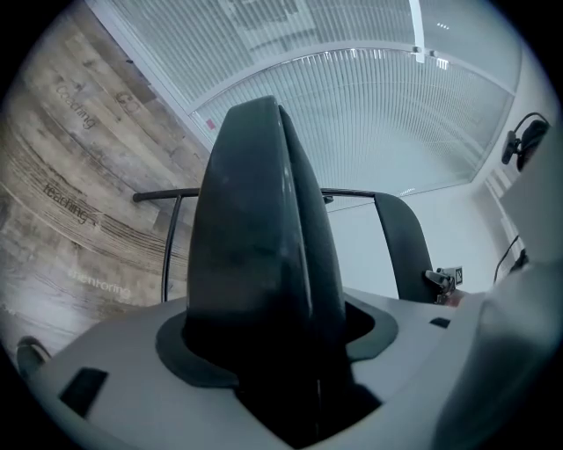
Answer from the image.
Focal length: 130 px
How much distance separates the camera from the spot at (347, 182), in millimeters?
Around 900 millimeters
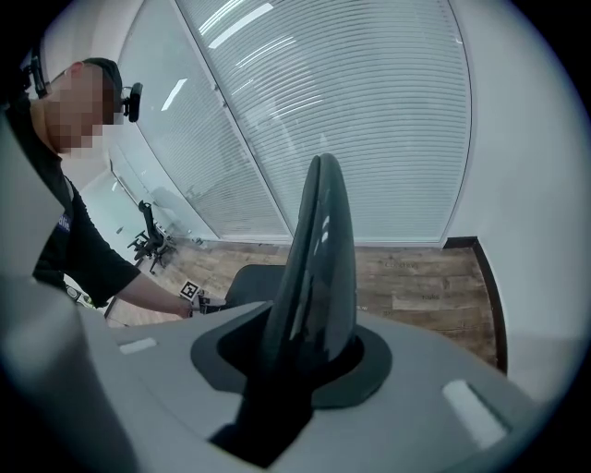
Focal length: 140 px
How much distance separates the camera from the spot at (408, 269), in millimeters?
Around 751 millimeters
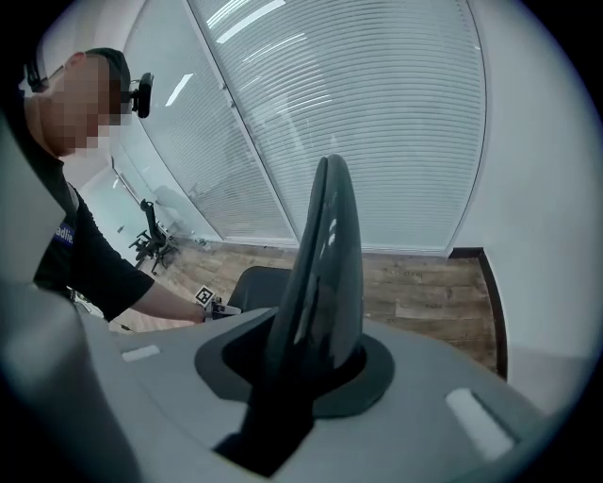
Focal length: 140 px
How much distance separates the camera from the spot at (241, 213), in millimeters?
Around 1207 millimeters
